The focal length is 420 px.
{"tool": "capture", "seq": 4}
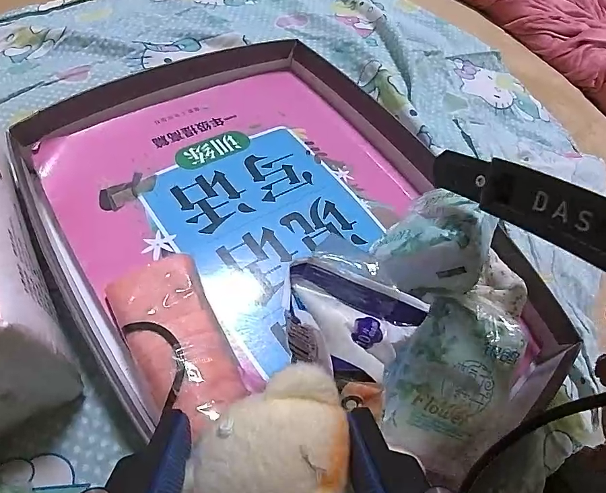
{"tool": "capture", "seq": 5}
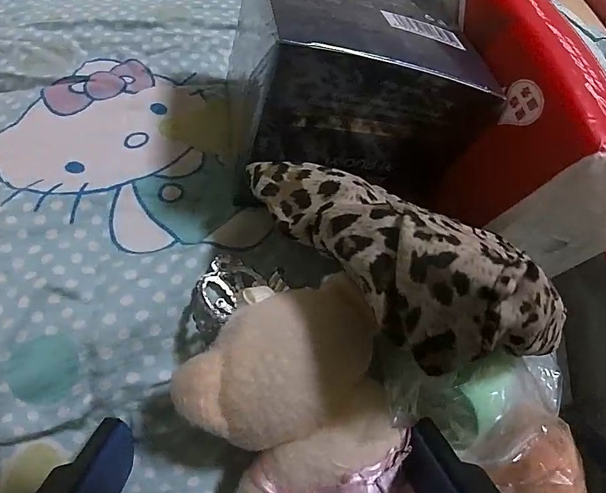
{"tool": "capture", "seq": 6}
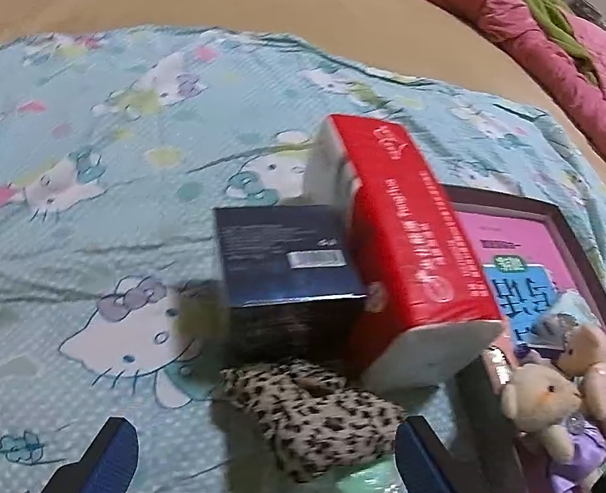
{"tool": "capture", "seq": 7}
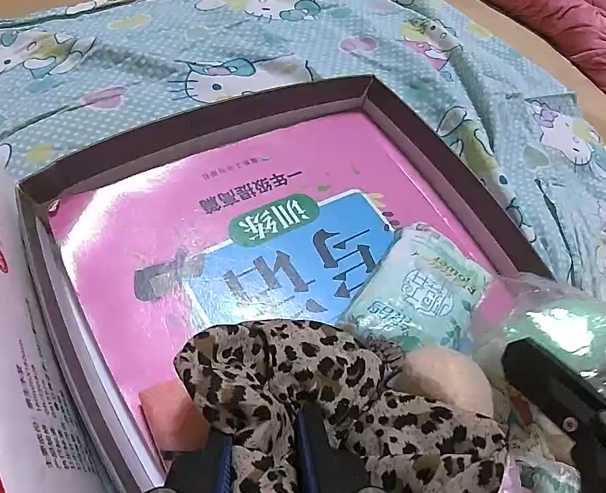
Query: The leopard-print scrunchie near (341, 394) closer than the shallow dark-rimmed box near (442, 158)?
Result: yes
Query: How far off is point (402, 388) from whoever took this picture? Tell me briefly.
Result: I'd estimate 5 inches.
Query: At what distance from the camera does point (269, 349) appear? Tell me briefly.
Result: Around 4 inches.
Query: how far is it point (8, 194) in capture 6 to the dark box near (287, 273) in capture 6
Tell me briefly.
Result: Around 9 inches.
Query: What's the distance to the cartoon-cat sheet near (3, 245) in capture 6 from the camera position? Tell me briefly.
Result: The depth is 9 inches.
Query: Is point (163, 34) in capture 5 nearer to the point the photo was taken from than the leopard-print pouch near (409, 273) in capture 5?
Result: no
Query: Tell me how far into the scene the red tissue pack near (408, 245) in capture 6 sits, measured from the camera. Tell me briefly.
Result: I'd estimate 9 inches.
